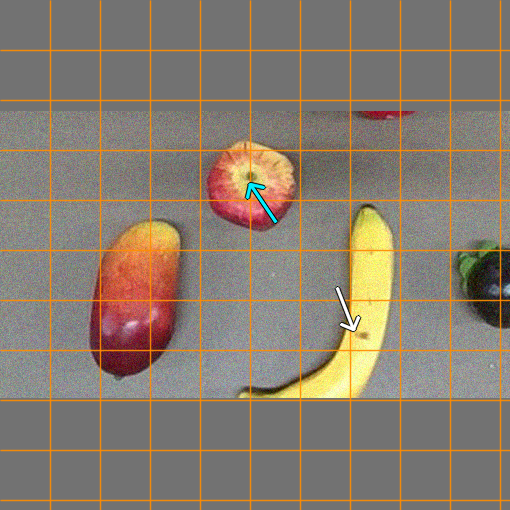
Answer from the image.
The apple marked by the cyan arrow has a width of 2.6 in.
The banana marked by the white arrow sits 20.9 in from the camera.
